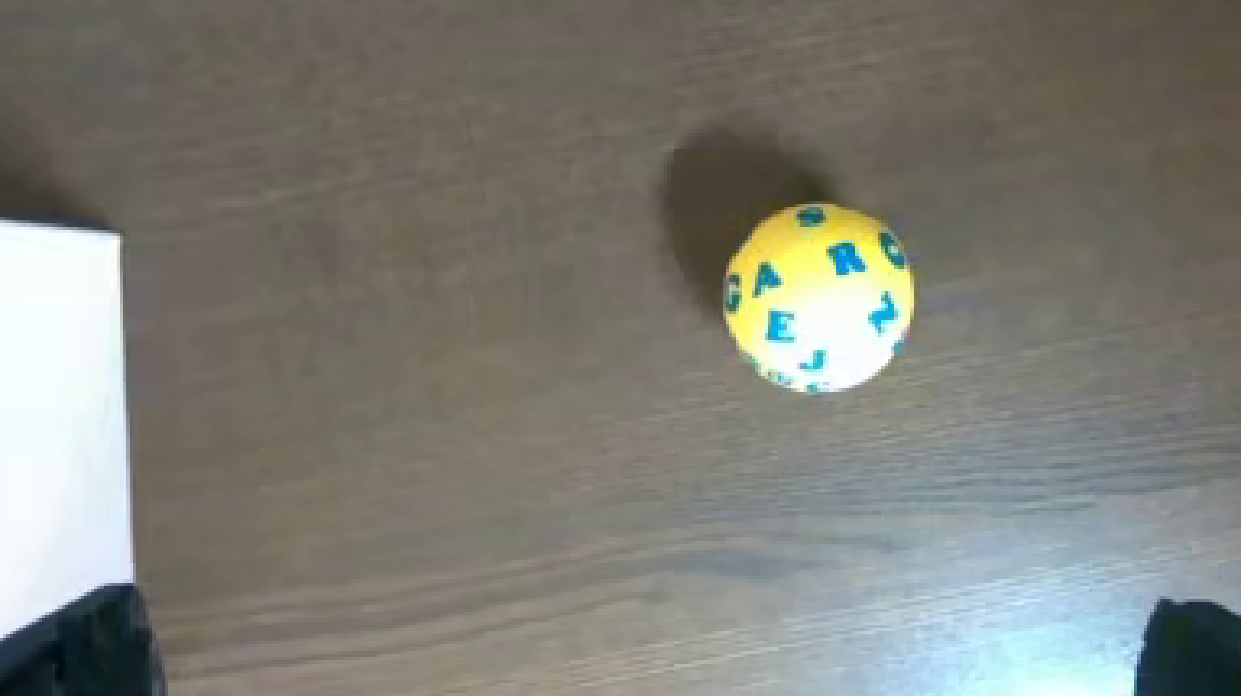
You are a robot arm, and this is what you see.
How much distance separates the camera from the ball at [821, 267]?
34.3 cm
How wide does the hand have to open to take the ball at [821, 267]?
6.3 cm
